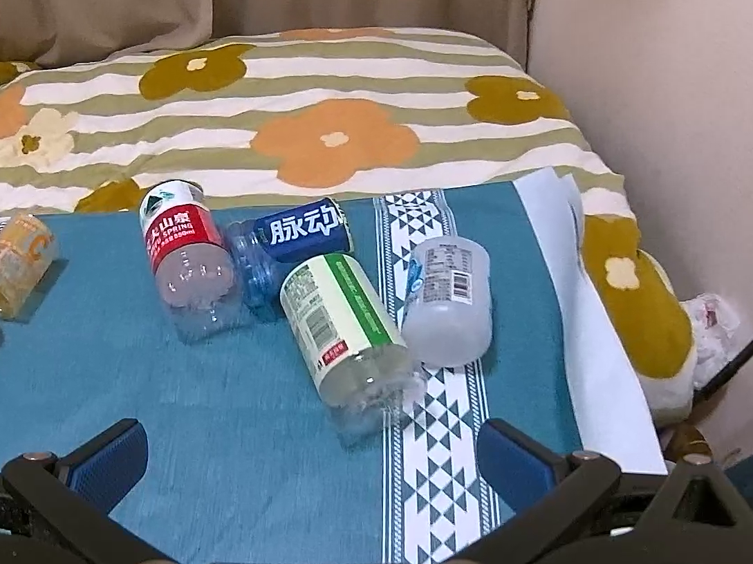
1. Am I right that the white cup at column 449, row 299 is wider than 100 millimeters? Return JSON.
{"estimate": false}
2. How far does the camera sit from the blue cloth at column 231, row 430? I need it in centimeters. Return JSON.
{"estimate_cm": 33.0}
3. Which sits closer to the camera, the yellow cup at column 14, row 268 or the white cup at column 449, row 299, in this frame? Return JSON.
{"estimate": "white cup"}
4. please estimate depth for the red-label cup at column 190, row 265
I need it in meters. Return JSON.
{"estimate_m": 0.357}
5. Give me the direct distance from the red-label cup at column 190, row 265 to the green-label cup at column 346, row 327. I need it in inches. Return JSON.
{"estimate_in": 4.9}
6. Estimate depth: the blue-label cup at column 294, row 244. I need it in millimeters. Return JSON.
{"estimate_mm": 361}
